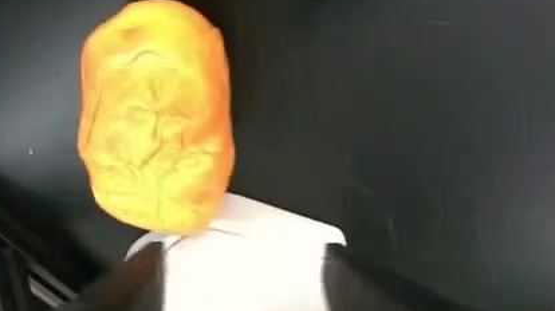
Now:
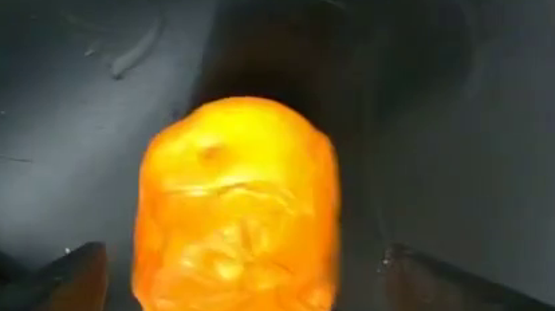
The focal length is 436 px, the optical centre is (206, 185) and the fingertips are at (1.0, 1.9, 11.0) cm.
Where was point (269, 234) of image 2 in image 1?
[169, 88]
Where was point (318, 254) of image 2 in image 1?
[209, 110]
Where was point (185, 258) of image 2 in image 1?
[113, 113]
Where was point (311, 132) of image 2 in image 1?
[204, 22]
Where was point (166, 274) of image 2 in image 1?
[100, 128]
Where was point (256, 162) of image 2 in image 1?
[158, 36]
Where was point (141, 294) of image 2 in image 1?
[84, 150]
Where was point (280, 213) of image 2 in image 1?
[176, 71]
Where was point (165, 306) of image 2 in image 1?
[102, 157]
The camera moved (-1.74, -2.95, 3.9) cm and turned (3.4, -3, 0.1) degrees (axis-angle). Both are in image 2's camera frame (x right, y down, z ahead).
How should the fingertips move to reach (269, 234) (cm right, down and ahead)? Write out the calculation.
In image 1: (169, 88)
Lens distortion: small
With the camera's turn undone = (169, 88) rotated by (-3.4, 3, -0.1) degrees = (192, 115)
Parallax in y = 115 - 234 = -119 px
Pixels from centre = 115 - 185 = -70 px
Depth = (focal length * move down - pixels from centre * move ahead) / parallax = (436 * (-2.95) - (-70) * 3.9) / (-119) = (-1286.2 - (-273)) / (-119) = -1013.2 / (-119) = 8.5 cm
Right of the camera = (x - centre x) * depth / focal length = (269 - 206) * 8.5 / 436 = 1.2 cm
Down from the camera = (y - centre y) * depth / focal length = (234 - 185) * 8.5 / 436 = 1.0 cm
From the fingertips = (right, down, depth) - fingertips = (1.2, 1.0, 8.5) - (1.0, 1.9, 11.0) = (0.2, -0.9, -2.5) cm
Between the fingers? maybe
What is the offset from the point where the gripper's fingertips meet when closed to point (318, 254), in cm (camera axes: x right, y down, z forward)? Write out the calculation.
In image 1: (209, 110)
Lens distortion: small
With the camera's turn undone = (209, 110) rotated by (-3.4, 3, -0.1) degrees = (232, 136)
Parallax in y = 136 - 254 = -118 px
Pixels from centre = 136 - 185 = -49 px
Depth = (focal length * move down - pixels from centre * move ahead) / parallax = (436 * (-2.95) - (-49) * 3.9) / (-118) = (-1286.2 - (-191.1)) / (-118) = -1095.1 / (-118) = 9.3 cm
Right of the camera = (x - centre x) * depth / focal length = (318 - 206) * 9.3 / 436 = 2.4 cm
Down from the camera = (y - centre y) * depth / focal length = (254 - 185) * 9.3 / 436 = 1.5 cm
From the fingertips = (right, down, depth) - fingertips = (2.4, 1.5, 9.3) - (1.0, 1.9, 11.0) = (1.4, -0.4, -1.7) cm
Between the fingers? yes
